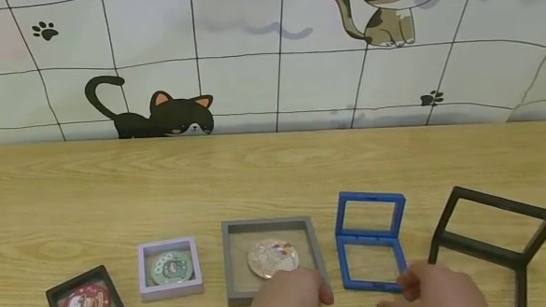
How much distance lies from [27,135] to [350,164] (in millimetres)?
517

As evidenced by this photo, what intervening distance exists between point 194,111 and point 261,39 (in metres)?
0.171

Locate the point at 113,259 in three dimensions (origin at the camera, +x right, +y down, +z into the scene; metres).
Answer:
(-0.195, 0.144, 0.532)

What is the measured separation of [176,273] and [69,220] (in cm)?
17.7

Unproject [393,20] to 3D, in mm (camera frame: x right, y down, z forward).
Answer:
(158, -199, 618)

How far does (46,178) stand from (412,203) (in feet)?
1.663

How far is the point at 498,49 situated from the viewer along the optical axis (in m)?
0.673

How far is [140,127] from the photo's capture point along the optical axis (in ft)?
2.315

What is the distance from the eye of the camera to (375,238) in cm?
56.5

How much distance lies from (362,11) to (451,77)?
196 millimetres

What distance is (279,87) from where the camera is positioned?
2.239 ft

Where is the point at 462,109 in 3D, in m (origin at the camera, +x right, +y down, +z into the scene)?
(0.286, -0.080, 0.756)

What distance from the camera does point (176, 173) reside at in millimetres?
645

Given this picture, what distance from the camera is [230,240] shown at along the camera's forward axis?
0.547m

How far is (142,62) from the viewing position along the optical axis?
1.998 ft

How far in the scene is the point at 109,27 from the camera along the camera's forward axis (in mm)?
558

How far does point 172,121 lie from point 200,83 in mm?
94

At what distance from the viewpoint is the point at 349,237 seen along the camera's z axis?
1.846 feet
